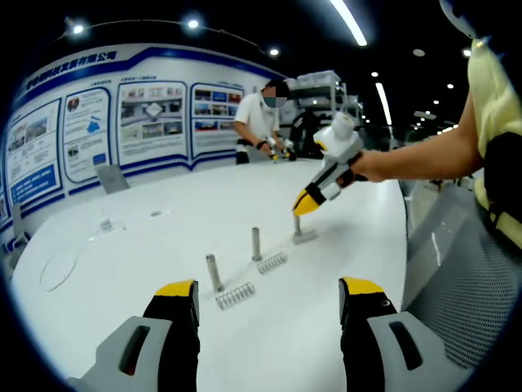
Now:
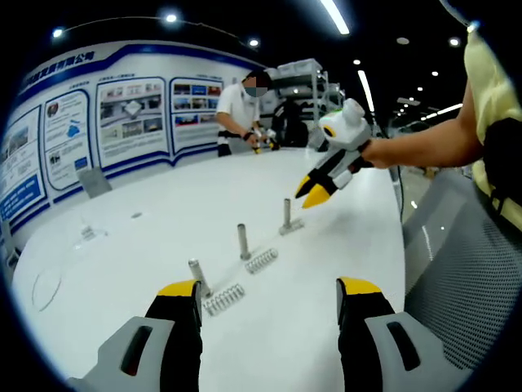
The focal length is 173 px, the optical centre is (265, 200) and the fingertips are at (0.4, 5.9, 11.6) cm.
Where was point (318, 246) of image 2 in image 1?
[327, 252]
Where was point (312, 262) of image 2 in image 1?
[319, 267]
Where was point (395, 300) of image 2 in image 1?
[396, 300]
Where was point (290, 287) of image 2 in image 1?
[297, 288]
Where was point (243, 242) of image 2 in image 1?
[256, 245]
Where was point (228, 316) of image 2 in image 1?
[237, 313]
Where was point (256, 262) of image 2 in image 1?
[266, 264]
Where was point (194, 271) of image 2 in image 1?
[210, 265]
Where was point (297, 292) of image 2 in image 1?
[302, 293]
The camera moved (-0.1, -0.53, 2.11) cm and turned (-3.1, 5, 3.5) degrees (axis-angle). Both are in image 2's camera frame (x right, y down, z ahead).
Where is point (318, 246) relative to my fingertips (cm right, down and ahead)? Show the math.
In image 1: (327, 252)
Lens distortion: small
Corrected for the turn = (327, 252) rotated by (3.1, -5, -3.5) degrees = (312, 237)
Parallax in y = 237 - 246 = -9 px, too small to triangulate
Depth: about 27.1 cm
Right of the camera: about 8.8 cm
Down from the camera: about 7.6 cm
Offset = (right, down, depth) - fingertips = (8.8, 7.6, 27.1) - (0.4, 5.9, 11.6) = (8.4, 1.7, 15.5) cm
If I closed now, would that point be between the fingertips? no
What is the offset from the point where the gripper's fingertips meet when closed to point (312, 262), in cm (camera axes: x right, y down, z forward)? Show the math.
In image 1: (319, 267)
Lens distortion: too large to triangulate
Depth: about 23.7 cm
Right of the camera: about 7.0 cm
Down from the camera: about 9.2 cm
Offset = (right, down, depth) - fingertips = (7.0, 9.2, 23.7) - (0.4, 5.9, 11.6) = (6.6, 3.3, 12.1) cm
If I closed now, would that point be between the fingertips? no
